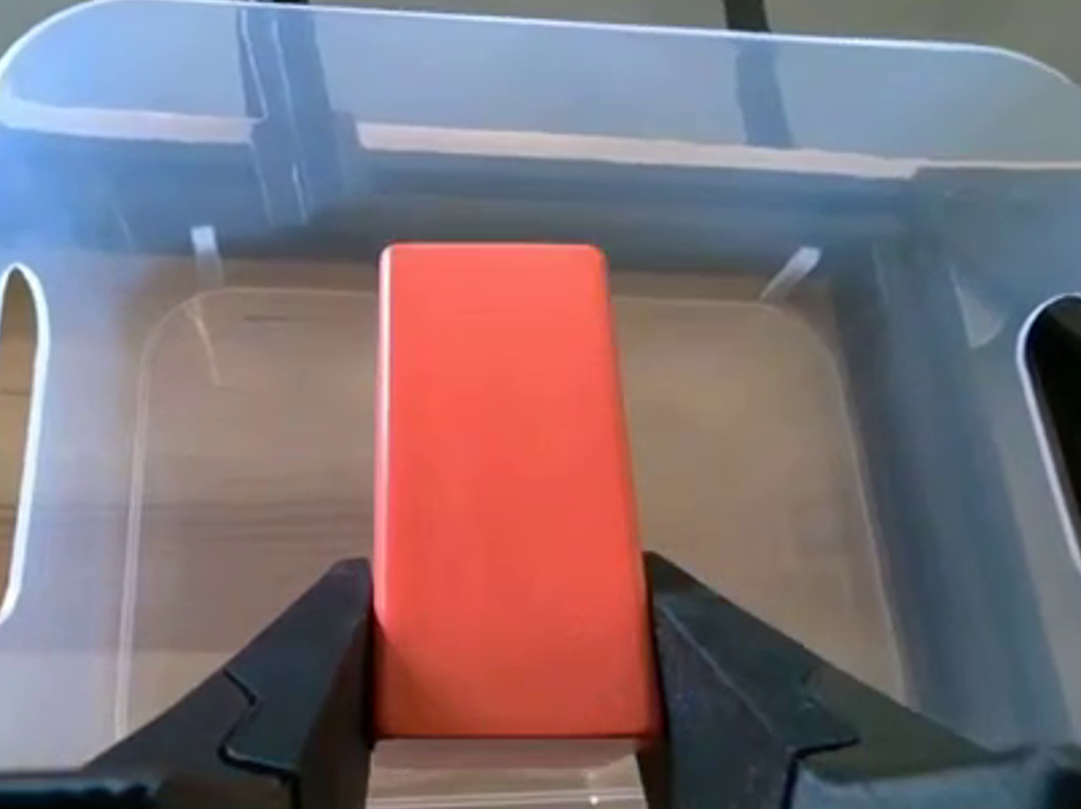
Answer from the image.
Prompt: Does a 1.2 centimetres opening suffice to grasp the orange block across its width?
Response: No.

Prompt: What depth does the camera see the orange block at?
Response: The orange block sits about 9.4 centimetres away.

